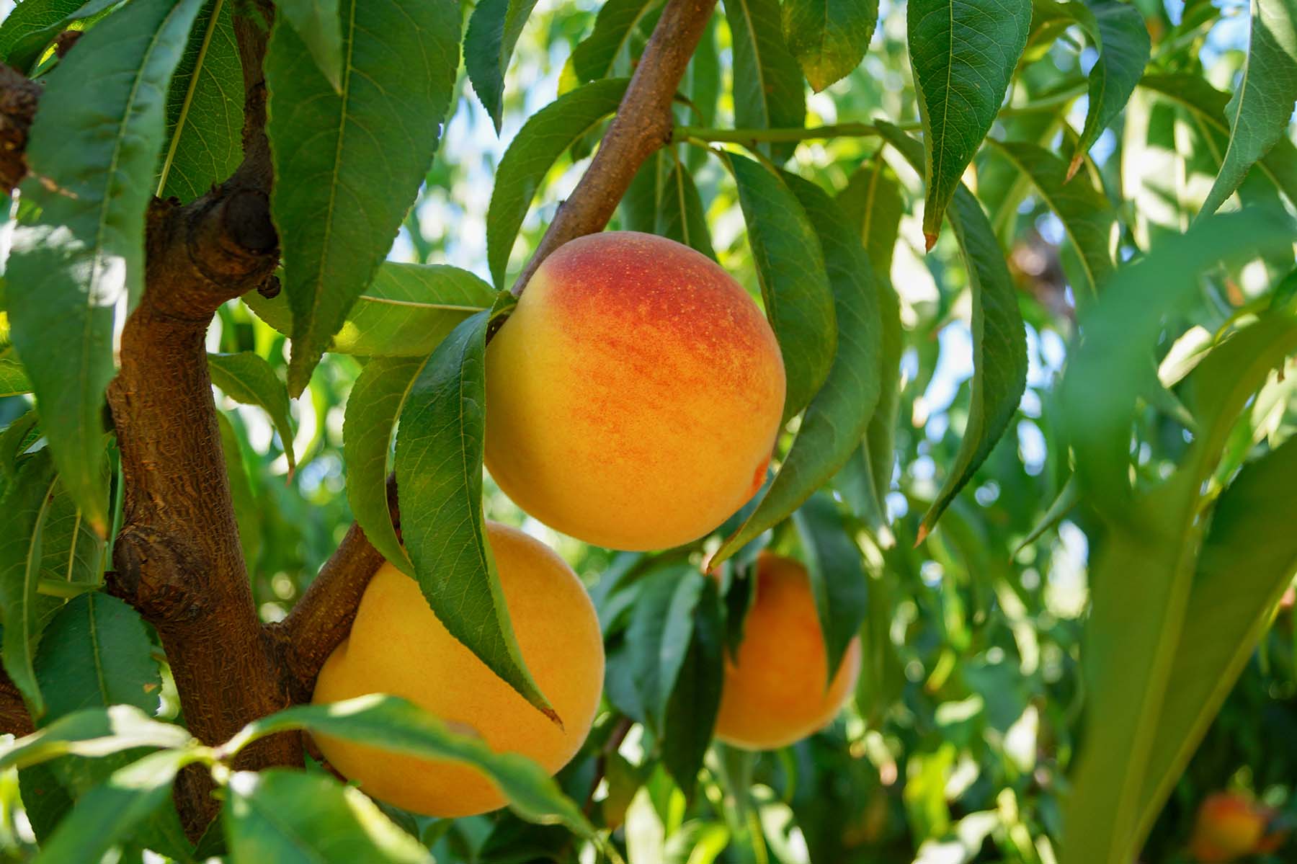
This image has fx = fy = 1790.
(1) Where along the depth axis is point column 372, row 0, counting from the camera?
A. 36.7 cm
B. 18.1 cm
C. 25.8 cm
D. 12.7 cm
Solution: A
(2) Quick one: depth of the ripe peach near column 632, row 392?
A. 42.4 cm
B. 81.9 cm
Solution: A
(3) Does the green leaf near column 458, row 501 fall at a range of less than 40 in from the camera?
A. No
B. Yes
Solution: B
